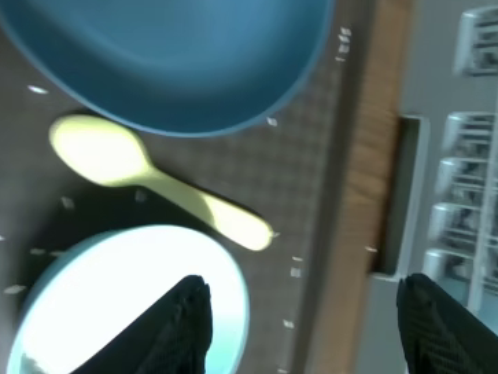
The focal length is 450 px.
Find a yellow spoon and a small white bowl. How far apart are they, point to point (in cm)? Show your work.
Yellow spoon: pixel (98, 146), depth ≈ 24.0 cm
Small white bowl: pixel (120, 270), depth ≈ 24.5 cm
Offset across the image ≈ 6.9 cm
Depth offset = 24.5 − 24.0 = 0.5 cm
Straight-line distance = √(offset across the image² + depth offset²) = √(6.9² + 0.5²) = 6.9 cm
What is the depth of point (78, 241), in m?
0.243
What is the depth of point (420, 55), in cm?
42.7
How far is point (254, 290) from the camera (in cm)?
32.6
